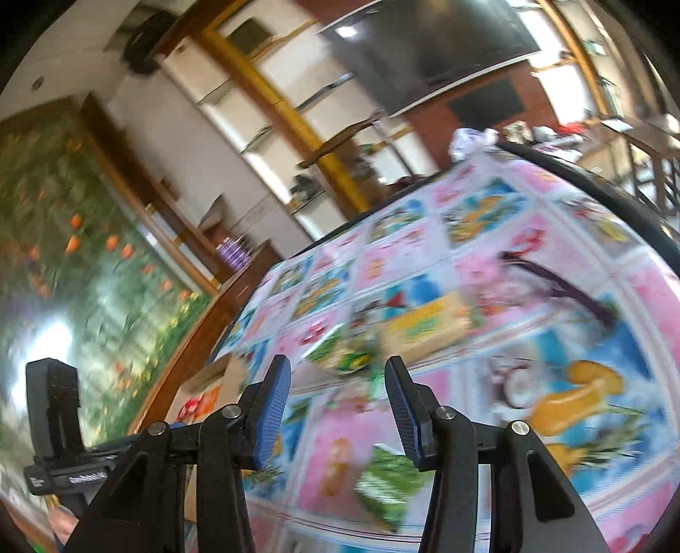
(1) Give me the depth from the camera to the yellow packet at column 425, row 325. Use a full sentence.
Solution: The distance between the lens and the yellow packet at column 425, row 325 is 220 millimetres.
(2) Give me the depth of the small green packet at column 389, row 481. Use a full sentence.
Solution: The distance between the lens and the small green packet at column 389, row 481 is 127 millimetres.
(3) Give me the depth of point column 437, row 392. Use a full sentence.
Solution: The distance between the lens and point column 437, row 392 is 184 millimetres.
